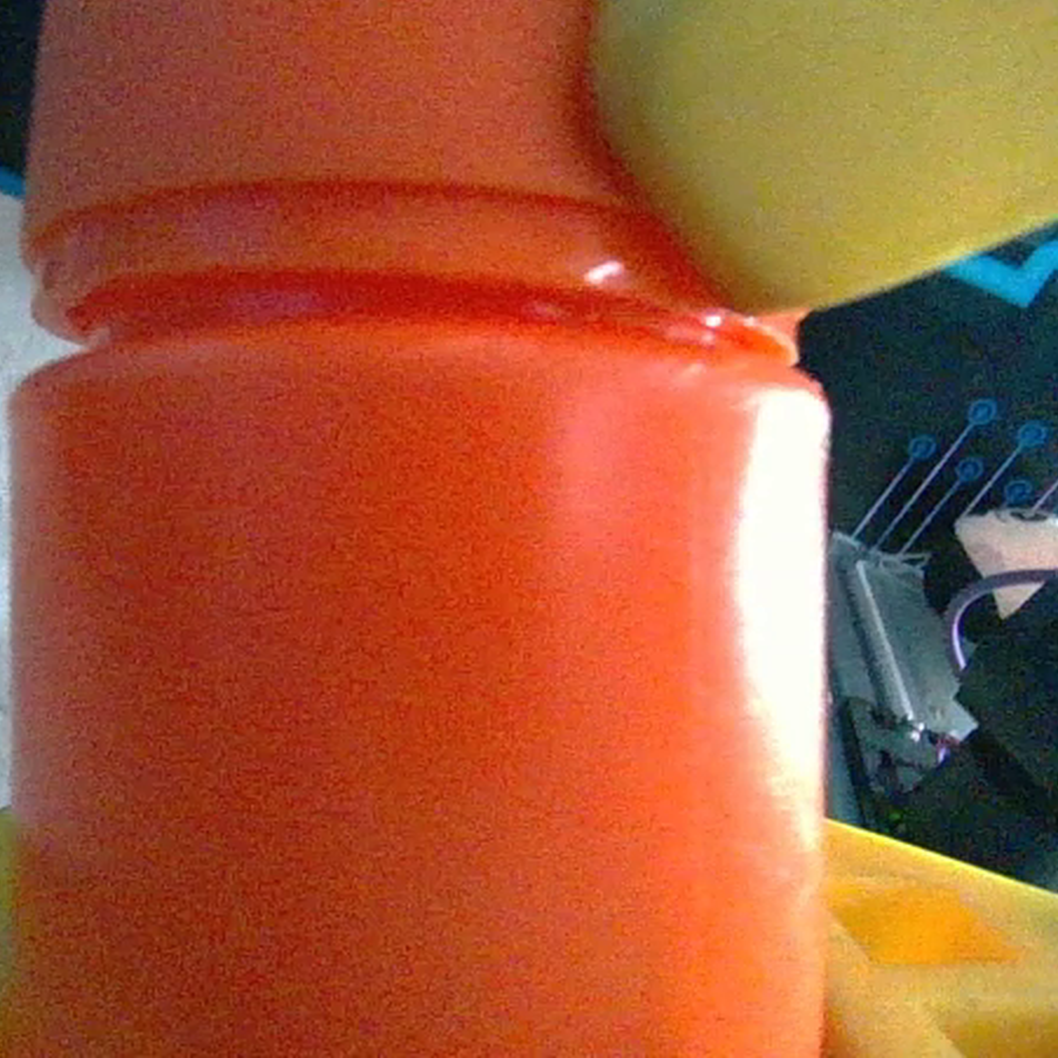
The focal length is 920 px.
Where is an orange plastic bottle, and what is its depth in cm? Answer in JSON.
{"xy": [421, 496], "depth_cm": 4.6}
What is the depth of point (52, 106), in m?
0.055
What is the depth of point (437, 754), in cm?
4.6
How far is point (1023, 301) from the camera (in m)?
0.579
